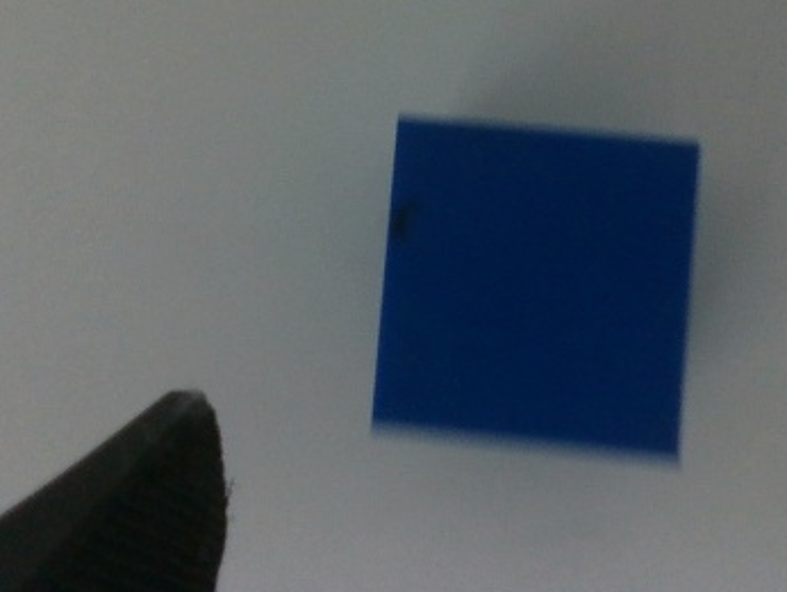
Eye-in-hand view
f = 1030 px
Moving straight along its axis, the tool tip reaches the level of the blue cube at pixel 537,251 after 5 centimeters.
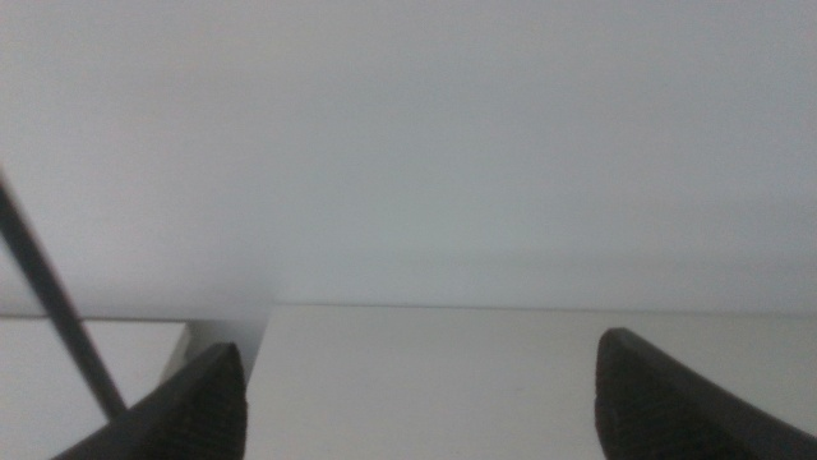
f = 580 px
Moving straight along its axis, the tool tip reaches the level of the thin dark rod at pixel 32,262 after 25 centimeters.
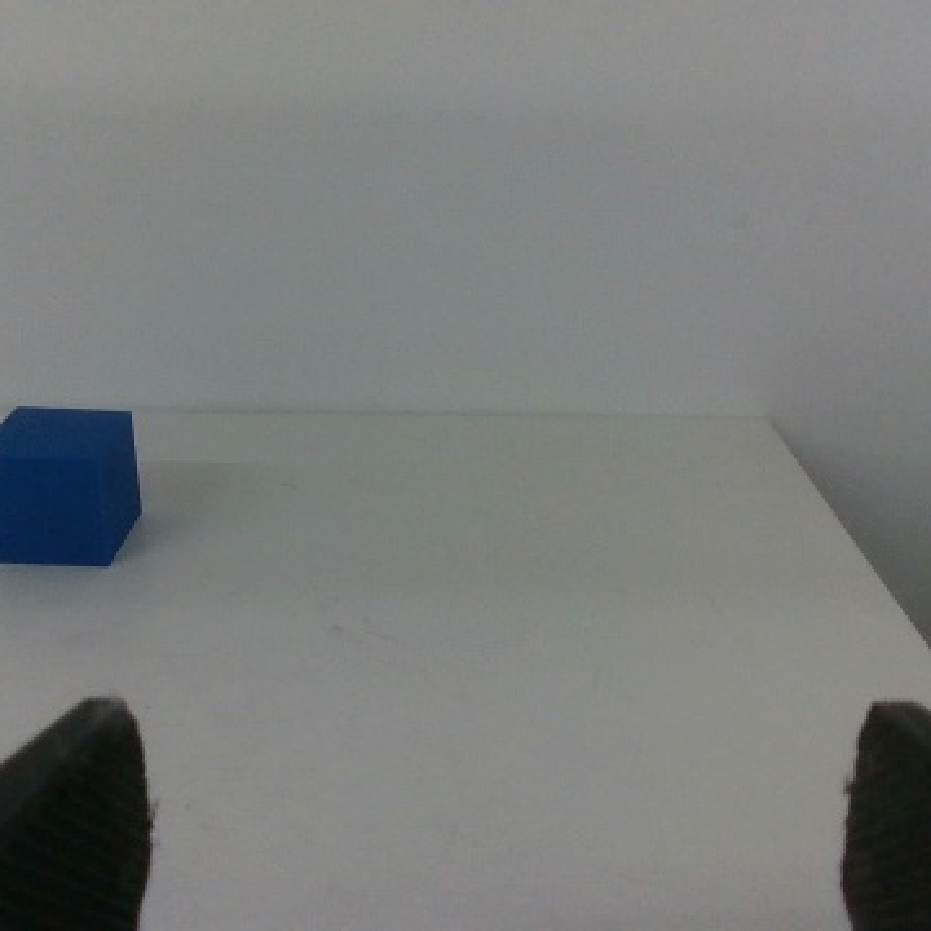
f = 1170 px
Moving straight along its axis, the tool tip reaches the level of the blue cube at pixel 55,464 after 34 centimeters.
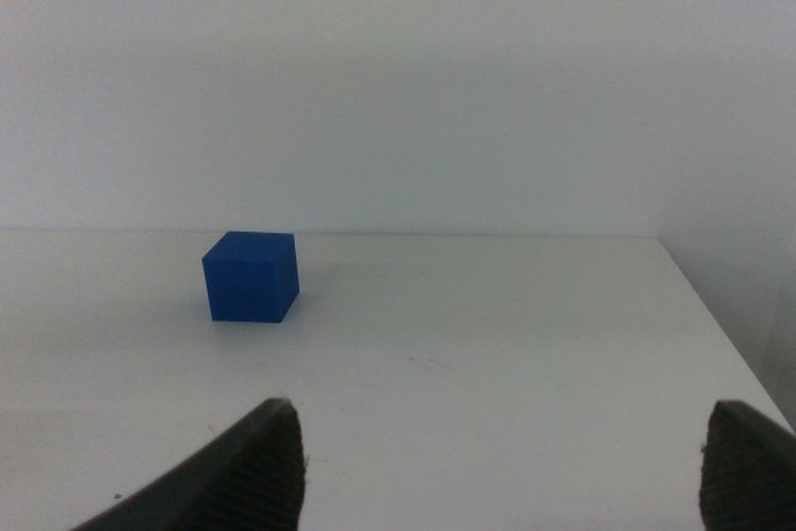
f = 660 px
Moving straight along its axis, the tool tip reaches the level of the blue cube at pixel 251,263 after 34 centimeters.
